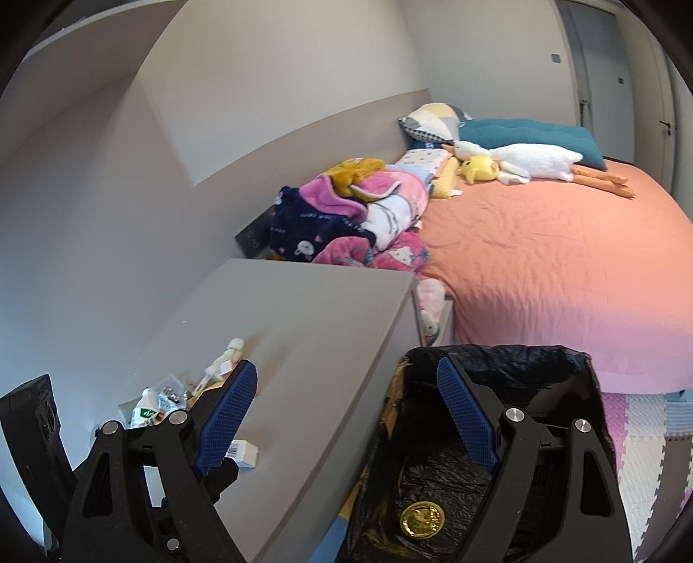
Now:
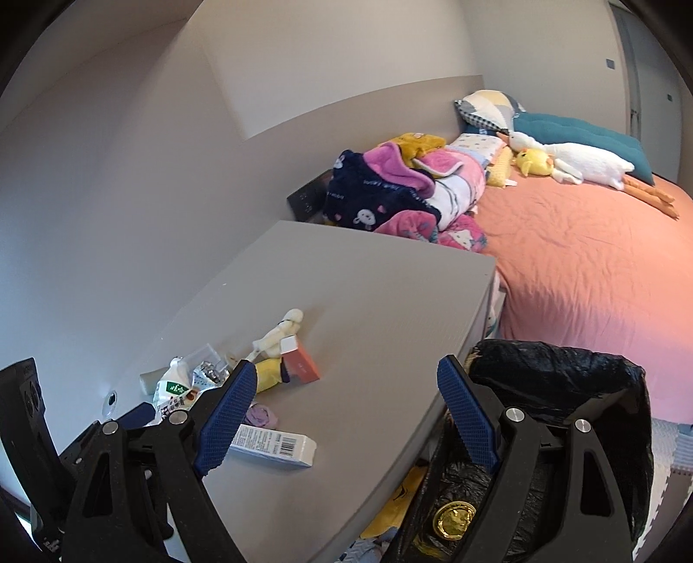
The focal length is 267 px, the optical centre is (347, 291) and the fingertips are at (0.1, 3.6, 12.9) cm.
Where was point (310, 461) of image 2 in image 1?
[253, 462]
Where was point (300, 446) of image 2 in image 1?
[242, 450]
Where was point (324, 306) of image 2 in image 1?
[262, 333]
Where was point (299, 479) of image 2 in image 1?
[246, 478]
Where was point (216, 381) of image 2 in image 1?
[178, 403]
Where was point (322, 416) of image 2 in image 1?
[261, 425]
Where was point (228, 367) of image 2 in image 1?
[188, 392]
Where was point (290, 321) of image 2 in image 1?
[233, 349]
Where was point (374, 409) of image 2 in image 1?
[302, 416]
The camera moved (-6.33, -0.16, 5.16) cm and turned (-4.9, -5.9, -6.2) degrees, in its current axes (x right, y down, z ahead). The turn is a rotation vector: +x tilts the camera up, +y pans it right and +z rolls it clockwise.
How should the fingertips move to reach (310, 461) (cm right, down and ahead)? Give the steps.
Match in image 1: (253, 462)
Lens distortion: too large to triangulate
Depth by eye: about 21.2 cm
Right of the camera: about -3.5 cm
Down from the camera: about 16.0 cm
Offset = (right, down, depth) - fingertips = (-3.5, 16.0, 21.2) - (0.1, 3.6, 12.9) = (-3.6, 12.4, 8.3) cm
Between the fingers? no
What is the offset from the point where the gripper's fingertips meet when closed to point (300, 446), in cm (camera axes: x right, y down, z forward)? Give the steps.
Match in image 1: (242, 450)
Lens distortion: too large to triangulate
Depth by eye: about 20.6 cm
Right of the camera: about -4.2 cm
Down from the camera: about 13.8 cm
Offset = (right, down, depth) - fingertips = (-4.2, 13.8, 20.6) - (0.1, 3.6, 12.9) = (-4.3, 10.2, 7.7) cm
Between the fingers? no
